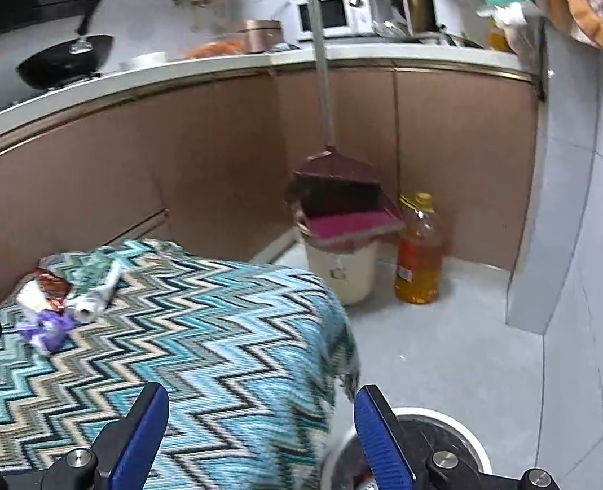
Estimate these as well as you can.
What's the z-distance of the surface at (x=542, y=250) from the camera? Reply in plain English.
The surface at (x=542, y=250) is at a depth of 0.818 m.
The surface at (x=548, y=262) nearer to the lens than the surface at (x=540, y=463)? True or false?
false
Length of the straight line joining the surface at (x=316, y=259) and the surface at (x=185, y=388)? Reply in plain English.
distance from the surface at (x=316, y=259) to the surface at (x=185, y=388) is roughly 0.797 m
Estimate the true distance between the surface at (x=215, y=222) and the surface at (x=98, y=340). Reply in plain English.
The direct distance between the surface at (x=215, y=222) and the surface at (x=98, y=340) works out to 0.733 m.
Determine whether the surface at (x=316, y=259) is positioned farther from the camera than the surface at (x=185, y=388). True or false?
true
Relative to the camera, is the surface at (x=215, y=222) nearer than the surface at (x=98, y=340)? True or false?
false
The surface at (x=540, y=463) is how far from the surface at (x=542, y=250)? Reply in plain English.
The distance of the surface at (x=542, y=250) from the surface at (x=540, y=463) is about 0.562 m.
